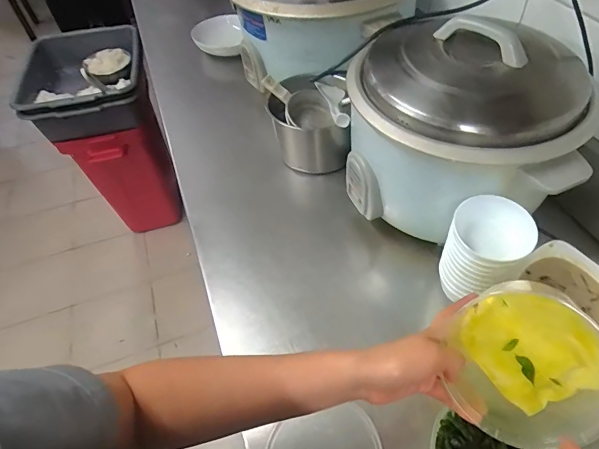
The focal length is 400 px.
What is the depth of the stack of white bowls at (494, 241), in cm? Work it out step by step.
Endpoints: (480, 194), (480, 292)
Real span ≈ 13.7 cm
Span in the image = 292 - 194 = 98 px
Distance from the camera = focal length × real span / span in the image = 400 × 13.7 / 98 = 55.9 cm
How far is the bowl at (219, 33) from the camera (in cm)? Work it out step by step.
Endpoints: (190, 36), (242, 36)
Real span ≈ 15.1 cm
Span in the image = 242 - 190 = 52 px
Distance from the camera = focal length × real span / span in the image = 400 × 15.1 / 52 = 116.2 cm
